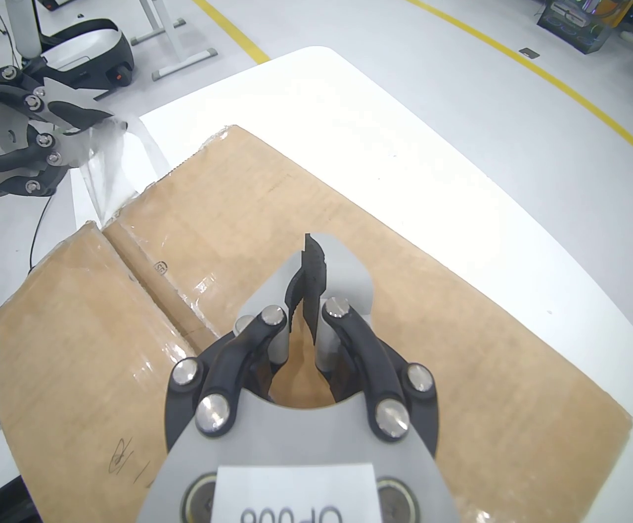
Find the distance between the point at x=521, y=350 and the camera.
0.110 meters

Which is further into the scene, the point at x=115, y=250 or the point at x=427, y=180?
The point at x=427, y=180

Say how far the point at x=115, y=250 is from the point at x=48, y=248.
1.504 meters

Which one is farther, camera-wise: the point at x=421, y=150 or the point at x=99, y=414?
The point at x=421, y=150

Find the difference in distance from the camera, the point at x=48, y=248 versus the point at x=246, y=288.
0.982 meters

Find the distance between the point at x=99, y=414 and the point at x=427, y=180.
0.413 meters

